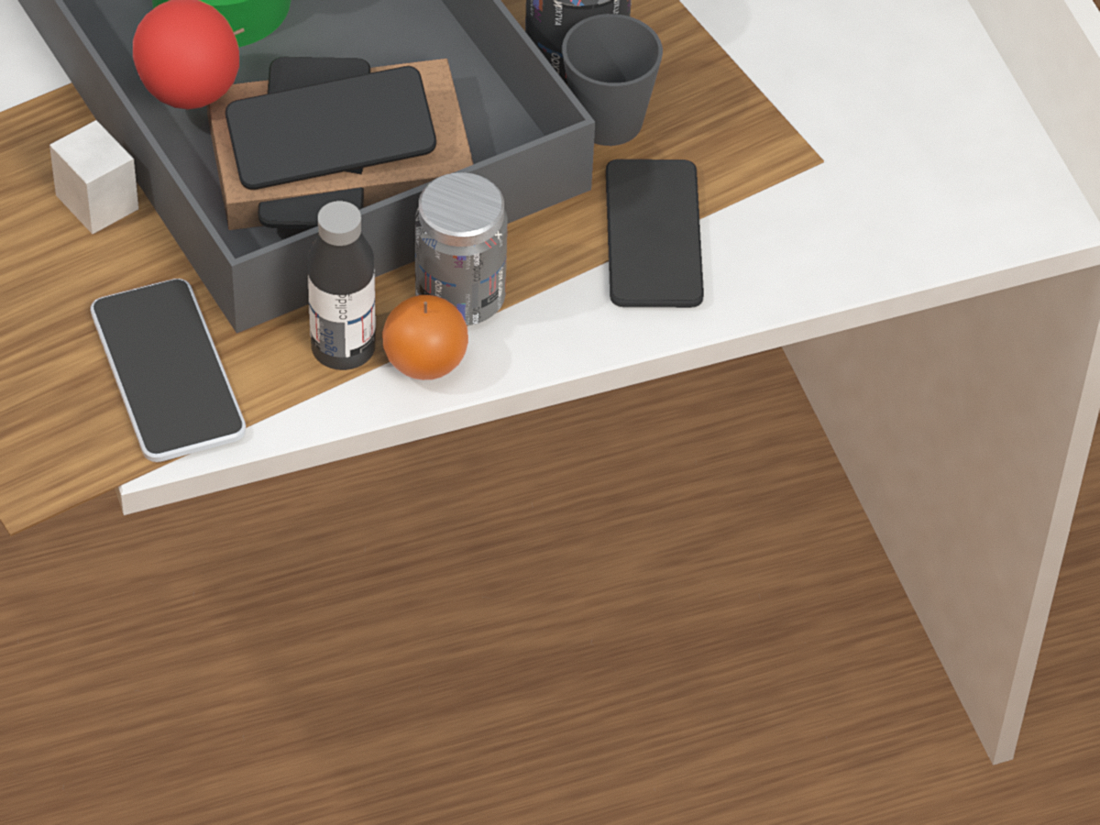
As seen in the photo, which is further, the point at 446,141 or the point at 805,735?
the point at 805,735

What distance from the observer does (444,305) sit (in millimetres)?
2455

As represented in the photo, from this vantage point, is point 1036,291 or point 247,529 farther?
point 247,529

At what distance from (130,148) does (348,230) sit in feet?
0.879

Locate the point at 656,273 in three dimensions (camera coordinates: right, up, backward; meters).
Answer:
(0.079, 0.103, -2.540)

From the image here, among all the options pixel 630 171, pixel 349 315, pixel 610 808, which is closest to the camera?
pixel 349 315

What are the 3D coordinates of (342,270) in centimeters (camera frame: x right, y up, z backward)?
(-14.6, 9.9, -240.3)

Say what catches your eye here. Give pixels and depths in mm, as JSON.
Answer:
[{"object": "block", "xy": [93, 177], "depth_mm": 2518}, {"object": "cup", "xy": [612, 72], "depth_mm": 2643}]

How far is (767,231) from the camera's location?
2.583 meters

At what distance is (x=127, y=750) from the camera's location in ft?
10.258

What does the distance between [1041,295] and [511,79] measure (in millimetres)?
466

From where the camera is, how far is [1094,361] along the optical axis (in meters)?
2.688

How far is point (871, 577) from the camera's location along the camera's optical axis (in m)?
3.272

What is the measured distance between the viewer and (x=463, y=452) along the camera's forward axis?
335.2 cm

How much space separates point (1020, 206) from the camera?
2606mm

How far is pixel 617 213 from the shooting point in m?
2.576

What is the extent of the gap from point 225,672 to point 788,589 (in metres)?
0.540

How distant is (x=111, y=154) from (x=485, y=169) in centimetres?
27.8
